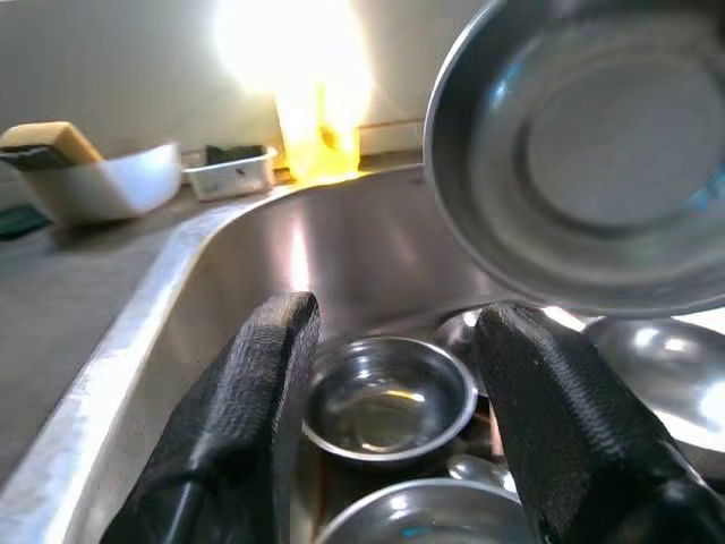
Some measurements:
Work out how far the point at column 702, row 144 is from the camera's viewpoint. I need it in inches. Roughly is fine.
7 in

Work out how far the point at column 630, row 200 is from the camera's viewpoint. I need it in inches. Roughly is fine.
8 in

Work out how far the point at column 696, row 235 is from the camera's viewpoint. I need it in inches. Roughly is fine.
8 in

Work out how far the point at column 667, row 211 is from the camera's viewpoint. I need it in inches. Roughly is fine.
8 in

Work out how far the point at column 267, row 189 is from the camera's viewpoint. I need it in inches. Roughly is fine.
18 in

